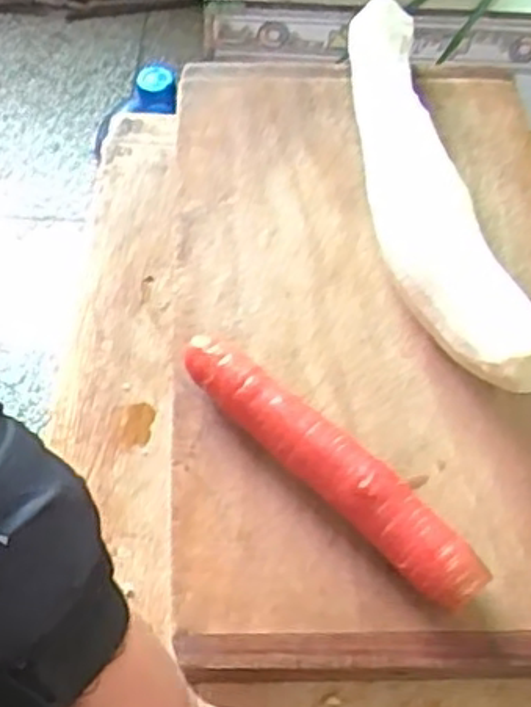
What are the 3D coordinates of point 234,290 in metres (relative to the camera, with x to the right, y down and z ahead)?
(-0.019, -0.038, 0.551)

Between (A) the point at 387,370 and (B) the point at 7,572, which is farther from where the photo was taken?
(A) the point at 387,370

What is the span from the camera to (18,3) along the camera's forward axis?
1.933 meters

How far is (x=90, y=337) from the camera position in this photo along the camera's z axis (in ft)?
1.871

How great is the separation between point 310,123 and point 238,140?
52 mm

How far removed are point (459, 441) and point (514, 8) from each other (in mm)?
593

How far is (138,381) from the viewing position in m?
0.553

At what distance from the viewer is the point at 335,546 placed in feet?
1.531

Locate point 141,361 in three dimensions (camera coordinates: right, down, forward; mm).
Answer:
(-78, 5, 562)

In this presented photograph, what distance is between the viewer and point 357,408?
51.1 cm

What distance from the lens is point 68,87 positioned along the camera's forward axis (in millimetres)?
1778

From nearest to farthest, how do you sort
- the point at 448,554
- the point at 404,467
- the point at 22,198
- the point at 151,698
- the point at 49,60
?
1. the point at 151,698
2. the point at 448,554
3. the point at 404,467
4. the point at 22,198
5. the point at 49,60

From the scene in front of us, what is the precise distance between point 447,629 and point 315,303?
0.675 feet

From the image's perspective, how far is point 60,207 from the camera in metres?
1.635

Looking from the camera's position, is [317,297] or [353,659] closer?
[353,659]

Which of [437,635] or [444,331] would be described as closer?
[437,635]

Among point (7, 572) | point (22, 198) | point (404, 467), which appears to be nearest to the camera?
point (7, 572)

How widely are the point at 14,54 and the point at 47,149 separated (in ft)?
1.020

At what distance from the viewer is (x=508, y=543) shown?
0.471 m

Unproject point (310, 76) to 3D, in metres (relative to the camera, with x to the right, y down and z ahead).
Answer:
(0.032, -0.197, 0.649)

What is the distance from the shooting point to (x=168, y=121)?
2.176 ft

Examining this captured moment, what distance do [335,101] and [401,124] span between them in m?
0.075
